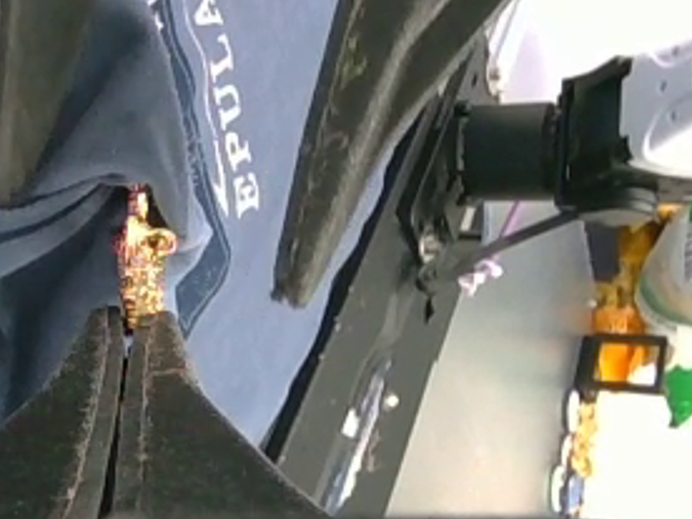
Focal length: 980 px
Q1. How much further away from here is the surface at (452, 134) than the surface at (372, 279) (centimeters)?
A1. 9

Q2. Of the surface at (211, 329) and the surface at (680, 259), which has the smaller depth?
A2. surface at (211, 329)

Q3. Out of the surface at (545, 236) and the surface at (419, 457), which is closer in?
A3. surface at (419, 457)

